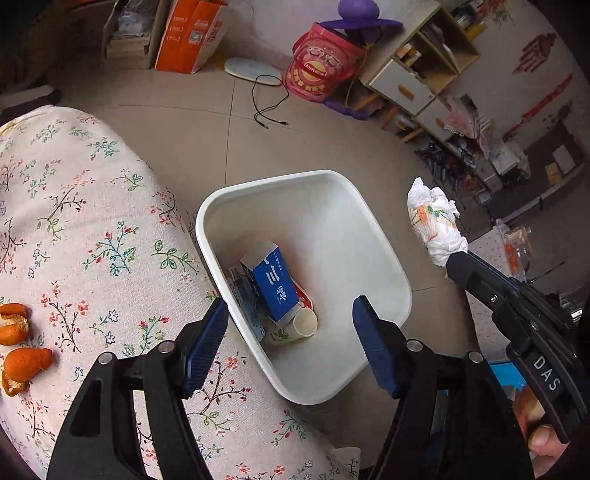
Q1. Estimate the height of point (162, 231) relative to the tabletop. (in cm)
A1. Its height is 0.0 cm.

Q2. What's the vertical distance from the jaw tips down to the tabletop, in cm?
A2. The drop is 6.2 cm.

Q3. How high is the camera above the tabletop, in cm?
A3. The camera is at 18.1 cm.

